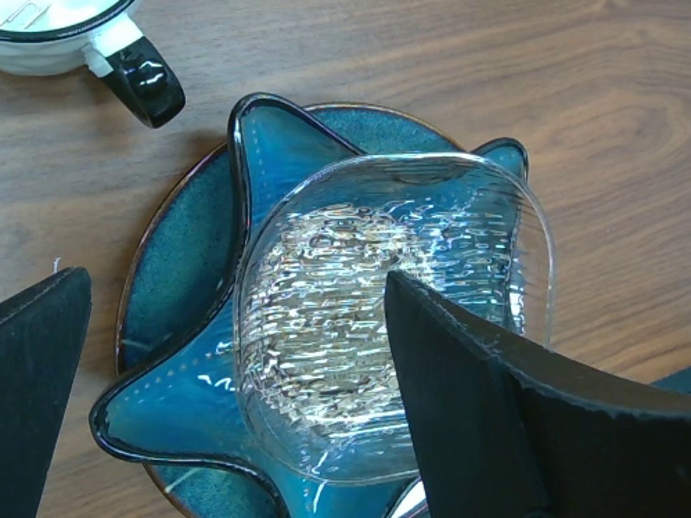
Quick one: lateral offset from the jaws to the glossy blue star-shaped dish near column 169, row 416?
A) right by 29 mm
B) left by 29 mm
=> B
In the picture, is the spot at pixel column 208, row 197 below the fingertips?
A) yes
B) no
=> B
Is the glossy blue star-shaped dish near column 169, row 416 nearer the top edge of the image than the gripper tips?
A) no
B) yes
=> A
